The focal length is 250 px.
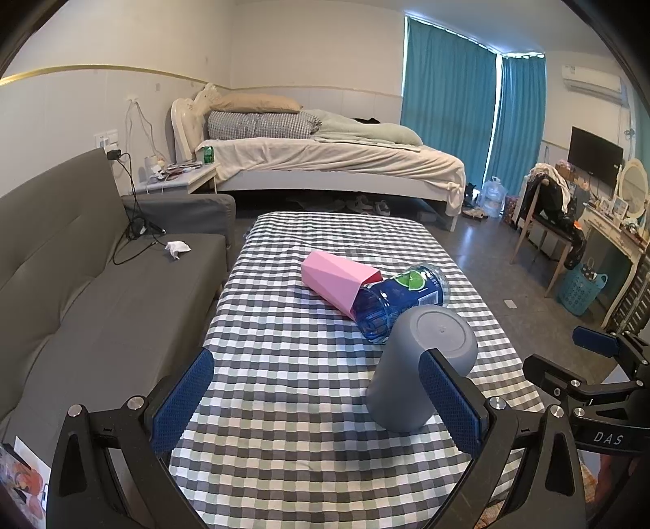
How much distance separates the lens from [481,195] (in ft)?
8.089

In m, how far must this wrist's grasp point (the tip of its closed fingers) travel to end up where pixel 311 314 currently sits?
0.176

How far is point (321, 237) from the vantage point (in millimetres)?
477

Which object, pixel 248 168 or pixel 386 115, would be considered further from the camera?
pixel 386 115

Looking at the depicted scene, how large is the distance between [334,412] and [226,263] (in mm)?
882

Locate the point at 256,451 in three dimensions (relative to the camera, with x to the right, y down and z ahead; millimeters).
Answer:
(-50, 143, 167)

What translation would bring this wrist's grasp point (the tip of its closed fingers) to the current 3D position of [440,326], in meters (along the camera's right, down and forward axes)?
(0.087, -0.001, 0.027)

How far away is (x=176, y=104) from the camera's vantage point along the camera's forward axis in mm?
1169

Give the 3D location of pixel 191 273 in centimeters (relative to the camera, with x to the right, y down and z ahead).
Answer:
(-39.2, -1.6, 71.7)

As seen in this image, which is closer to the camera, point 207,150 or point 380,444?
point 380,444

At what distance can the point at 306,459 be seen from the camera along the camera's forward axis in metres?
0.164

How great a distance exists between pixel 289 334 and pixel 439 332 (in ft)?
0.565

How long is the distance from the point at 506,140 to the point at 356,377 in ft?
13.283

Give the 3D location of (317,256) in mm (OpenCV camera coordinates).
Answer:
(1, -29, 322)

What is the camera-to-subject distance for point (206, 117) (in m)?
1.513

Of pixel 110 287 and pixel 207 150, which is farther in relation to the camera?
pixel 207 150

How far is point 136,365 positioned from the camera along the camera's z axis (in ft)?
1.419

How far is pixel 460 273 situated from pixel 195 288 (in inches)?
26.59

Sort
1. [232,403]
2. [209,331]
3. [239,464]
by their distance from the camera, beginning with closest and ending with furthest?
[239,464], [232,403], [209,331]

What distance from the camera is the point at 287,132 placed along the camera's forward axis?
1.545 metres

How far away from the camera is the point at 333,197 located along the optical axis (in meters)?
2.065

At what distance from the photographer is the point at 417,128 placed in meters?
2.675

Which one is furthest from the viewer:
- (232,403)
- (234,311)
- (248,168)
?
(248,168)

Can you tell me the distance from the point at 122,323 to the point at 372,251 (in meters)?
0.649

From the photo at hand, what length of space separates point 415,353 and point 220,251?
886 millimetres

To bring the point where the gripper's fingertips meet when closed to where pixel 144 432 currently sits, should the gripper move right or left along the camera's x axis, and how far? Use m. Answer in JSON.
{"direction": "left", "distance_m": 0.050}

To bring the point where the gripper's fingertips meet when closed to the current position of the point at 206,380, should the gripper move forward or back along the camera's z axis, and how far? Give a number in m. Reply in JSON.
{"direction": "back", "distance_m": 0.033}
